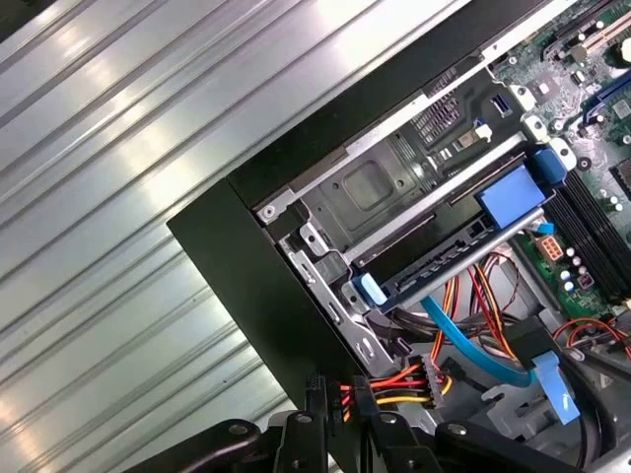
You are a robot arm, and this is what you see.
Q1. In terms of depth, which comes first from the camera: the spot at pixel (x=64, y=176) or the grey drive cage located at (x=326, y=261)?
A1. The grey drive cage located at (x=326, y=261) is in front.

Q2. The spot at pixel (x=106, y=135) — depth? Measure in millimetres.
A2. It's about 356 mm away.

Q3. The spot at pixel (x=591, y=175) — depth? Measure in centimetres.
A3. Roughly 32.4 cm from the viewpoint.

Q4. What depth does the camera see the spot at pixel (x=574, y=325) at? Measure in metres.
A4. The camera is 0.330 m from the spot at pixel (x=574, y=325).

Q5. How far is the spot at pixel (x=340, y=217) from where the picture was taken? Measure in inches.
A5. About 13.6 in from the camera.

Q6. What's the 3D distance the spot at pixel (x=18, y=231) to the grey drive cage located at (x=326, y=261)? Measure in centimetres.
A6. Around 32.9 cm.

